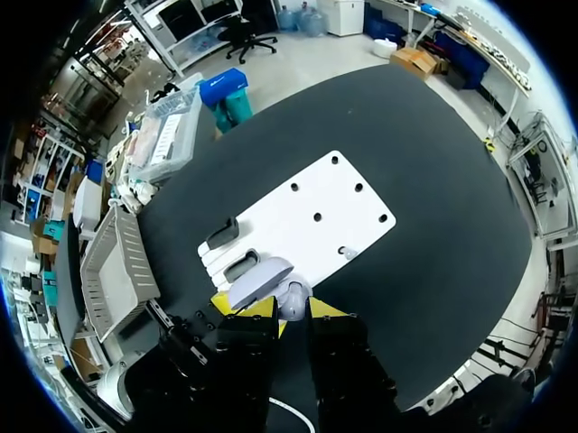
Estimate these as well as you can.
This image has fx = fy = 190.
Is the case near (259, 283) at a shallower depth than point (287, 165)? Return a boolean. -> True
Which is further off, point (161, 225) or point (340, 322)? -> point (161, 225)
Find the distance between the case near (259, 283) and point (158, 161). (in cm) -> 67.4
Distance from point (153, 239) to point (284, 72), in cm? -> 183.2
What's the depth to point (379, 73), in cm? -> 34.1
